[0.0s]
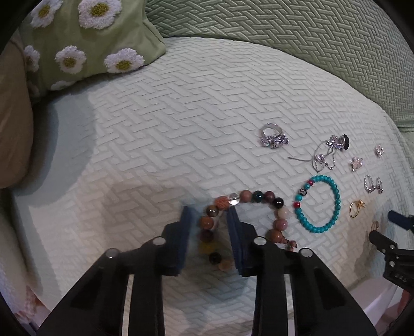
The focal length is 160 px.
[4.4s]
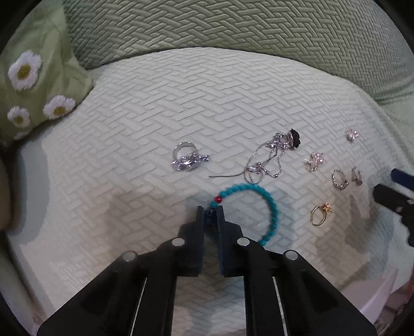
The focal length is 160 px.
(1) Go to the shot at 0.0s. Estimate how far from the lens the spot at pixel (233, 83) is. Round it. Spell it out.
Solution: fourteen centimetres
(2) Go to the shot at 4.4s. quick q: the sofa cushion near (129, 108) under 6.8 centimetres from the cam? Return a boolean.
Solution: false
